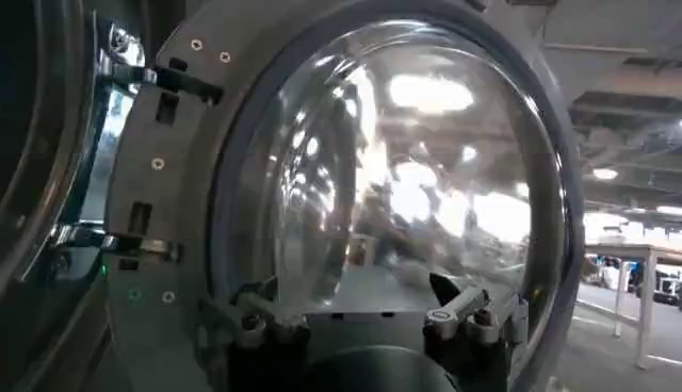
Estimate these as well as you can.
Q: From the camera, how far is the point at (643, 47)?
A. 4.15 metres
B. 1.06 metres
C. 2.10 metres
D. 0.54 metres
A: A
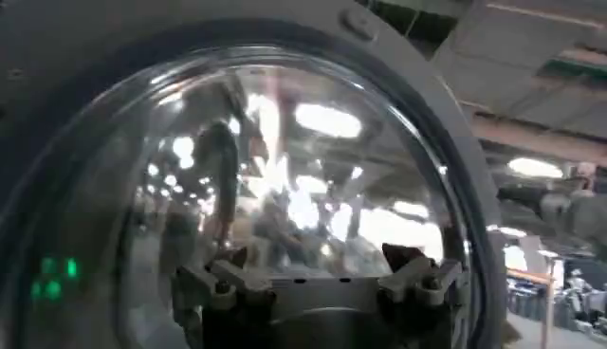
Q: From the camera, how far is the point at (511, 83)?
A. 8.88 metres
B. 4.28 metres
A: B
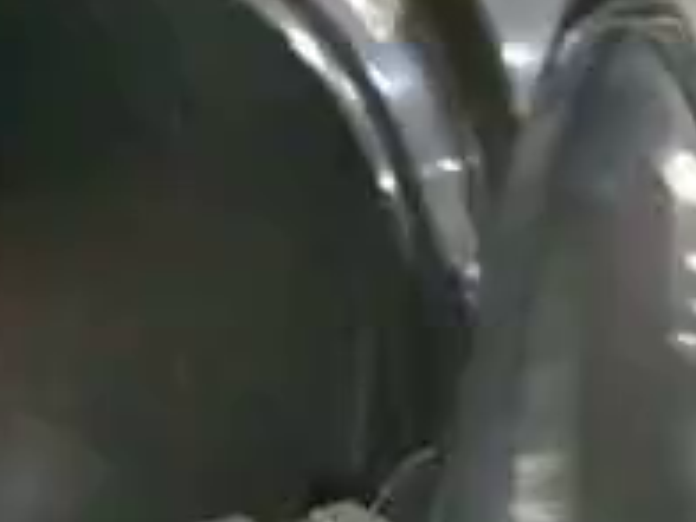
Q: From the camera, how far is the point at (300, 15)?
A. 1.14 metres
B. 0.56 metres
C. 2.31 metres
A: B
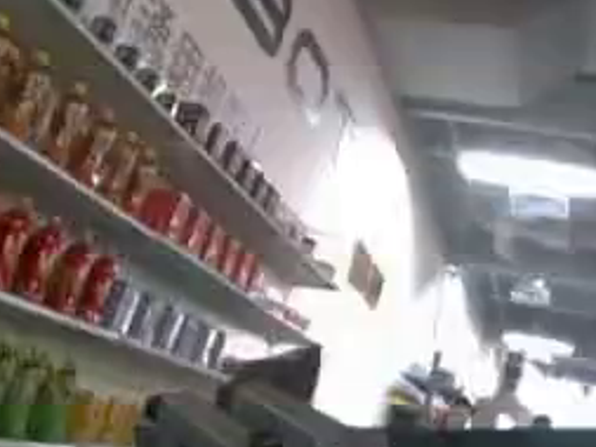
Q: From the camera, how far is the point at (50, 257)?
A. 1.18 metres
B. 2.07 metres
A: B
